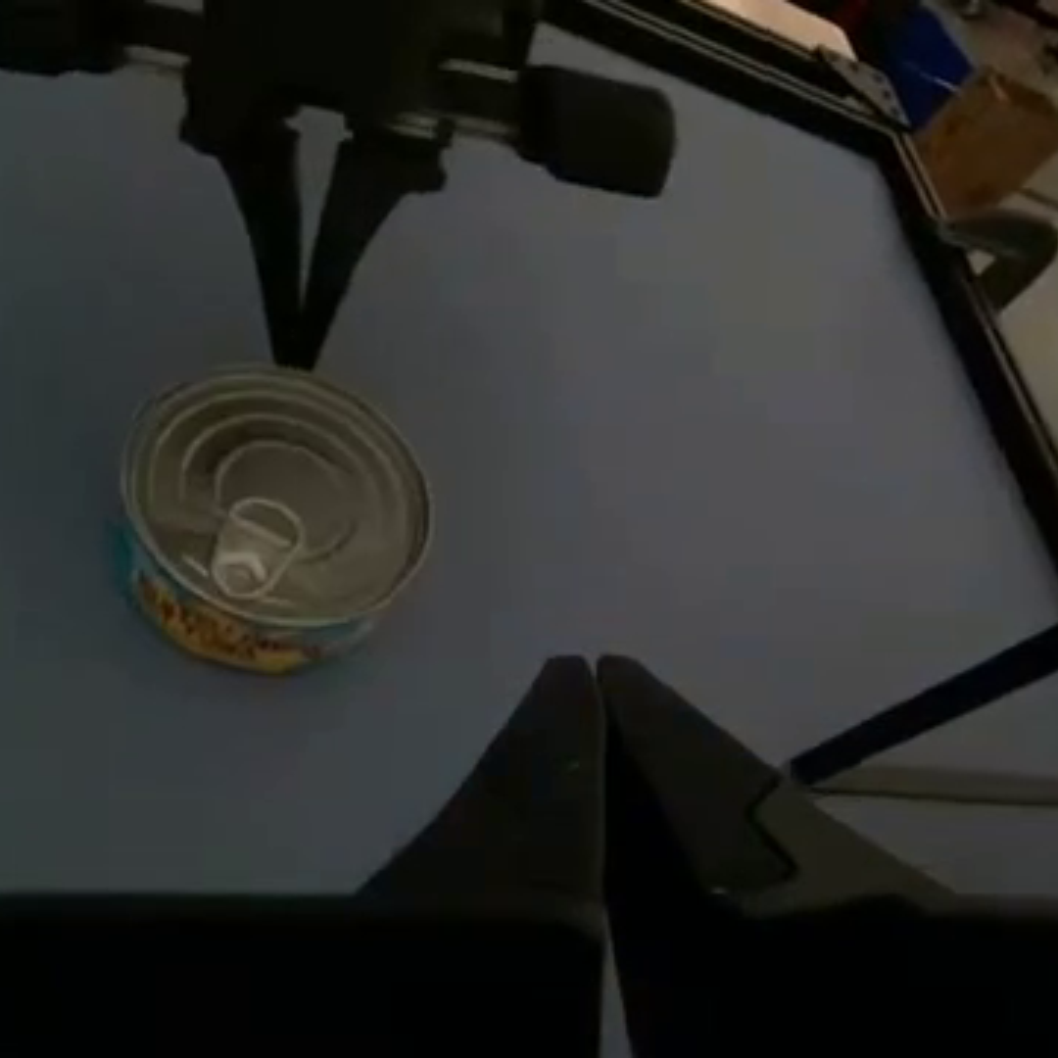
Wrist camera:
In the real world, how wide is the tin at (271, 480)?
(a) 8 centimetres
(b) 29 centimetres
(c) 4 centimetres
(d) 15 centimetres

(a)

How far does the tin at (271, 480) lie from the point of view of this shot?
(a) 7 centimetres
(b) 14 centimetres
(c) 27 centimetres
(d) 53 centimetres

(c)

